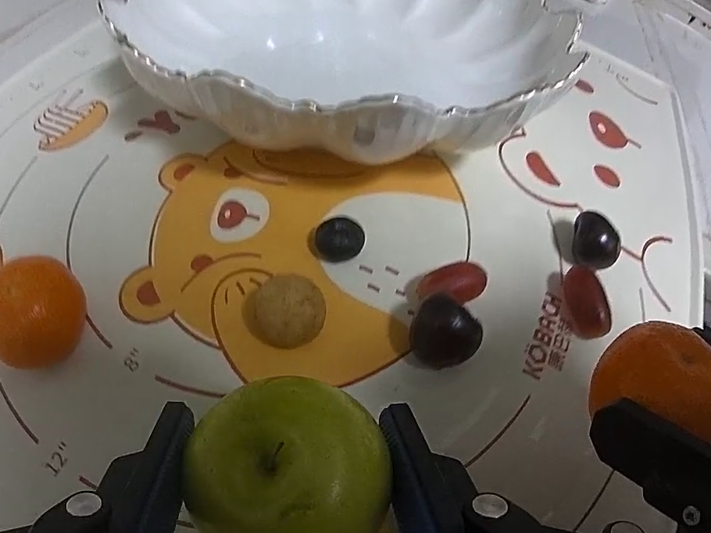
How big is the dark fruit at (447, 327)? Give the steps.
True size: about 2.5 cm
Endpoints: (422, 362), (463, 307)
Apparent size = sqrt((463 - 422)^2 + (362 - 307)^2) = 69 px
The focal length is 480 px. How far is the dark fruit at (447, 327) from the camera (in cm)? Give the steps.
Distance = focal length * true size / apparent size = 480 * 2.5 / 69 = 17.4 cm
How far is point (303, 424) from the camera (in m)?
0.095
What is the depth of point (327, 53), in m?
0.291
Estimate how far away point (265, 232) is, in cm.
21.7
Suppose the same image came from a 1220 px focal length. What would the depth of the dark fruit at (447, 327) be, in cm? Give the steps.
Distance = focal length * true size / apparent size = 1220 * 2.5 / 69 = 44.2 cm
